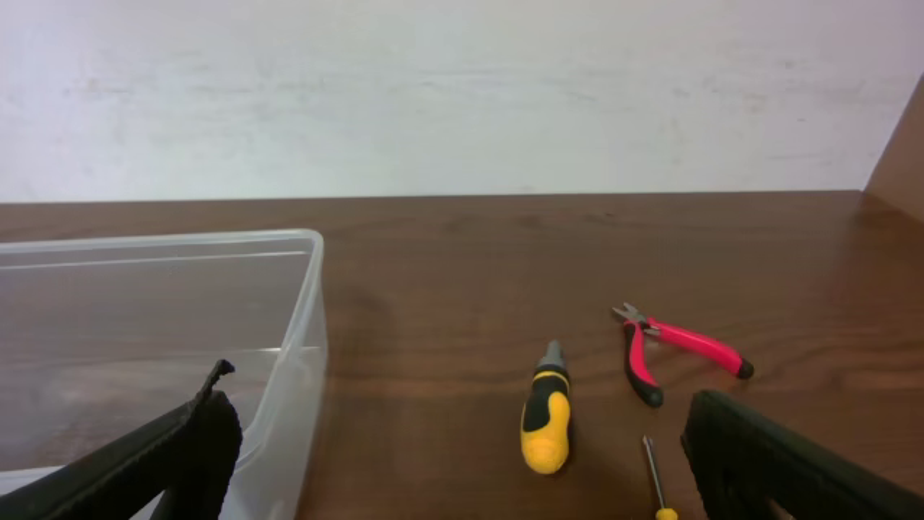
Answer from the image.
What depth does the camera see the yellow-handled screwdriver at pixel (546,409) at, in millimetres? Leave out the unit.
273

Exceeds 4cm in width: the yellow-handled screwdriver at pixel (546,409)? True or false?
False.

